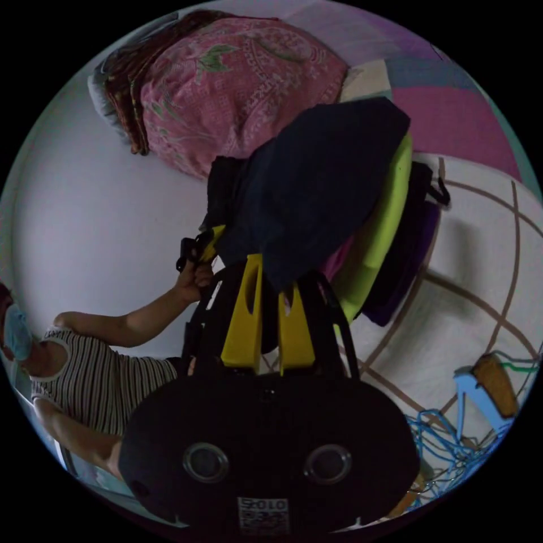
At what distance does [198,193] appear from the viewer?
120.3cm

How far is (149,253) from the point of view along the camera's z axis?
3.886 ft

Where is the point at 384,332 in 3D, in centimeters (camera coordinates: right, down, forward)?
(20.1, 9.8, 23.1)

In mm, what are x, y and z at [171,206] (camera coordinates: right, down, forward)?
(-895, -631, 1148)

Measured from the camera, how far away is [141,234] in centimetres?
110.4

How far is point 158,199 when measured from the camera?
1083 mm

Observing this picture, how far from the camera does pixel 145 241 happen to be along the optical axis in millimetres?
1139

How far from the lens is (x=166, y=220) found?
1.167 metres

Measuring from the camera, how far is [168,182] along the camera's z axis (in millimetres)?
1065

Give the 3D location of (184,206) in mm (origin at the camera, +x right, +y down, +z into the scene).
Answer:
(-784, -634, 1196)

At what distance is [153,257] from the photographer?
3.974 ft

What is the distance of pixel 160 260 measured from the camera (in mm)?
1247
